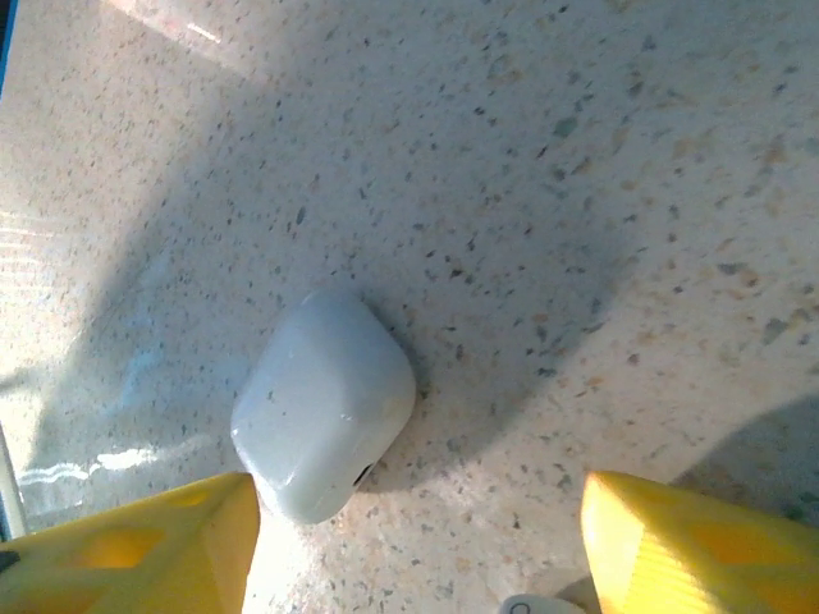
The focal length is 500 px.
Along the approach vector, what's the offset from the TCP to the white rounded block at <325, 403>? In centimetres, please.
About 2.6 cm.
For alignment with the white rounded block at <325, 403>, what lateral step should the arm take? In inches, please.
Estimate: 0.8 in left.
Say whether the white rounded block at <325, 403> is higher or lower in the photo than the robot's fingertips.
In the photo, the white rounded block at <325, 403> appears higher than the robot's fingertips.
